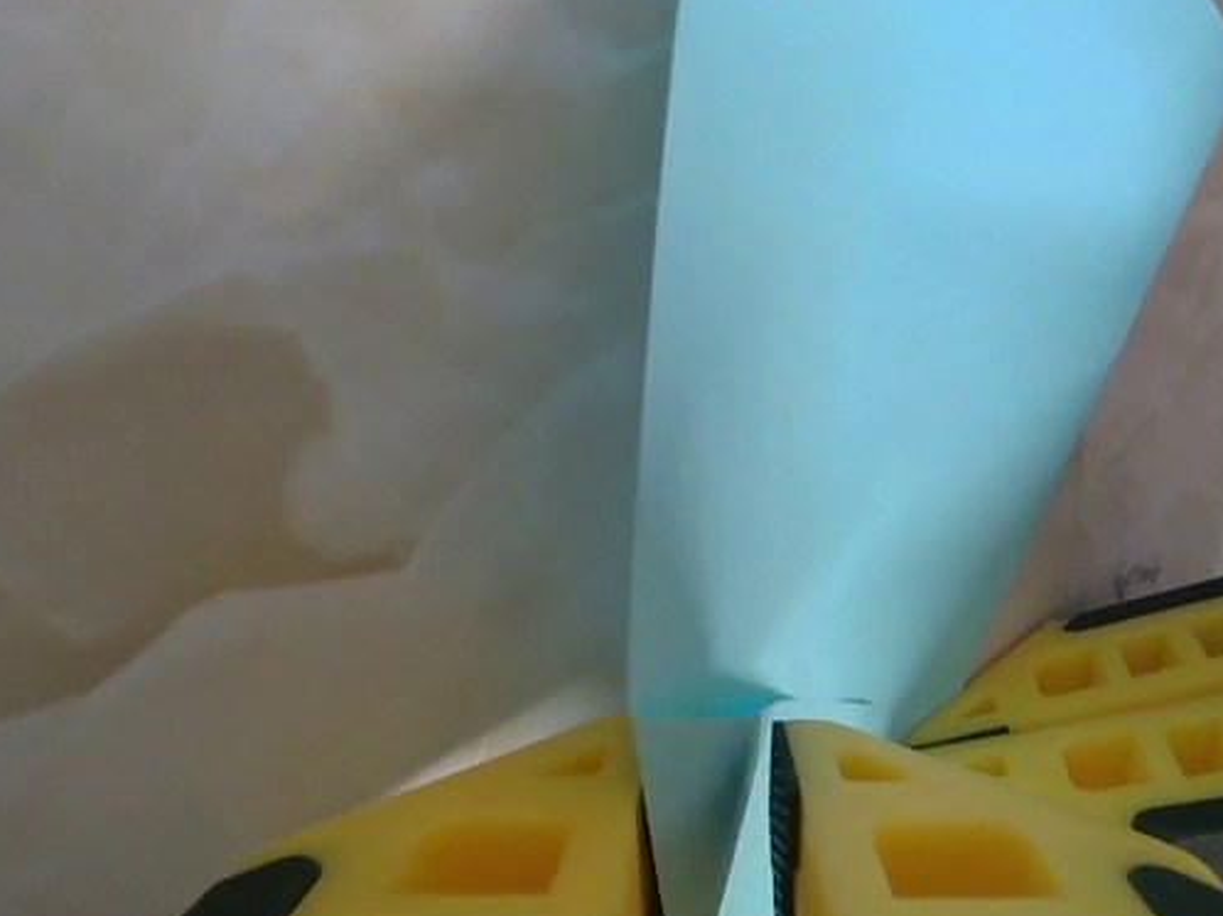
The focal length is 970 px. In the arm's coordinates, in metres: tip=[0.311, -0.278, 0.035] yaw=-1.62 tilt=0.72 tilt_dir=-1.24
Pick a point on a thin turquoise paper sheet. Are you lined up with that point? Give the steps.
Thin turquoise paper sheet: pixel (956, 89)
Going straight down, the gripper lands at: (707, 750)
Error right in the image: about 0.047 m
Error up in the image: about 0.067 m
Image right, in the arm's axes = (cos(yaw), sin(yaw)) = (cos(-1.62), sin(-1.62)) = (-0.049, -0.999)
Image up, in the arm's axes = (-sin(yaw), cos(yaw)) = (0.999, -0.049)
Move = error right * image right + error up * image up = 0.047 * (-0.049, -0.999) + 0.067 * (0.999, -0.049) = (0.065, -0.050) m
Goal = tip + move = (0.311, -0.278) + (0.065, -0.050) = (0.376, -0.328) m
Length of the move = sqrt(0.065^2 + (-0.050)^2) = 0.082 m
Lined up (within 0.02 m)? 0.082 >= 0.02, so no
